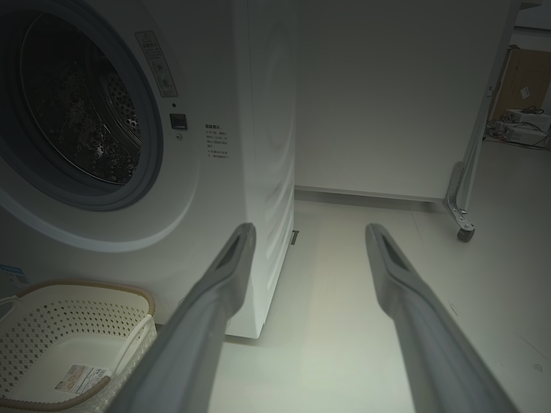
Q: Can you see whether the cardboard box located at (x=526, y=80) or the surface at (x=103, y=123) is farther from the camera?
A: cardboard box located at (x=526, y=80)
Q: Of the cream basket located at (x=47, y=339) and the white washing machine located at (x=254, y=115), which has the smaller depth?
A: white washing machine
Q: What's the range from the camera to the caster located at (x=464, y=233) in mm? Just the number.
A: 914
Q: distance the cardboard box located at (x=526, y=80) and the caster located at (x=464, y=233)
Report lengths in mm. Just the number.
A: 3218
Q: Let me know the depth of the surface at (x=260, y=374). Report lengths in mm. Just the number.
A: 547
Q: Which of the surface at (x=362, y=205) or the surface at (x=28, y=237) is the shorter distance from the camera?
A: surface at (x=28, y=237)
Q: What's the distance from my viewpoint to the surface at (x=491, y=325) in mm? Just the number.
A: 622
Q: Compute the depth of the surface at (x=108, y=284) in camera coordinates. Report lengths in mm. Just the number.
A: 574
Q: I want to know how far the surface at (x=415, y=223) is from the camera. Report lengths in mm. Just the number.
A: 1042
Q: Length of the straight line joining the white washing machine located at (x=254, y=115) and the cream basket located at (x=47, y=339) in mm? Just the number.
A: 634
